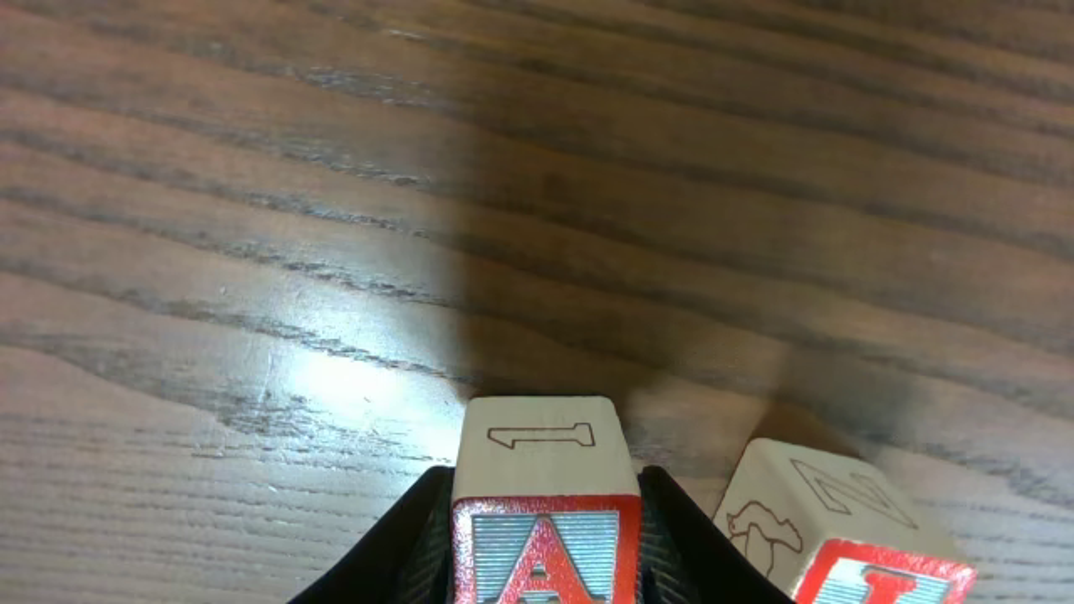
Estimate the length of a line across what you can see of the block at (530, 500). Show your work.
Actual size ≈ 2.8 cm
Endpoints: (452, 500), (640, 500)
Size in pixels = 640 − 452 = 188 px
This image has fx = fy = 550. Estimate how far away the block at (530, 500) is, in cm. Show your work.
Distance = focal length × actual size / size in pixels = 550 × 2.8 / 188 = 8.2 cm
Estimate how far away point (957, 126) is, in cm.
9.7
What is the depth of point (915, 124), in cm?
9.7
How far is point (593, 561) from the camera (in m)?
0.085
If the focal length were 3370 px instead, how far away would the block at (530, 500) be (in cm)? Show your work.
Distance = focal length × actual size / size in pixels = 3370 × 2.8 / 188 = 50.2 cm
